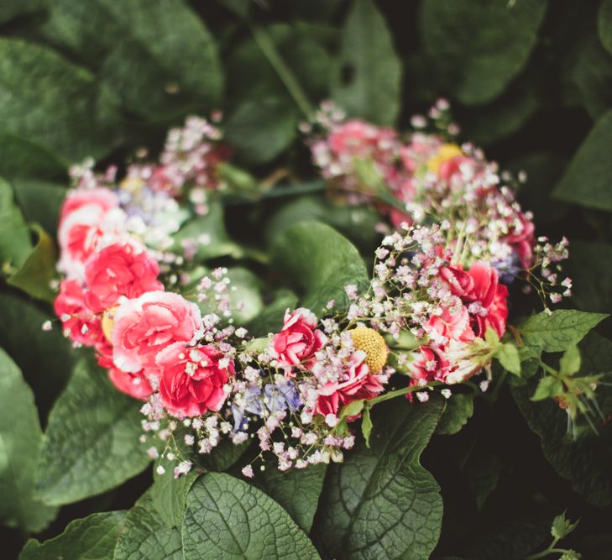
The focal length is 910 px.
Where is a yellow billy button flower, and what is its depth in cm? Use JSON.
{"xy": [370, 347], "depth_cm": 38.8}
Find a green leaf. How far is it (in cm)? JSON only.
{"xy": [90, 439], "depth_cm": 43.6}
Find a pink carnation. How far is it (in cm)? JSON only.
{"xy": [152, 328], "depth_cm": 38.7}
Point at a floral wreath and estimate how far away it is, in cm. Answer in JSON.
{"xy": [326, 343], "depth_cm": 38.5}
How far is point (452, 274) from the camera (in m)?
0.39
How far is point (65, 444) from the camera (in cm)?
43.3
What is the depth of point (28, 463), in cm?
45.5
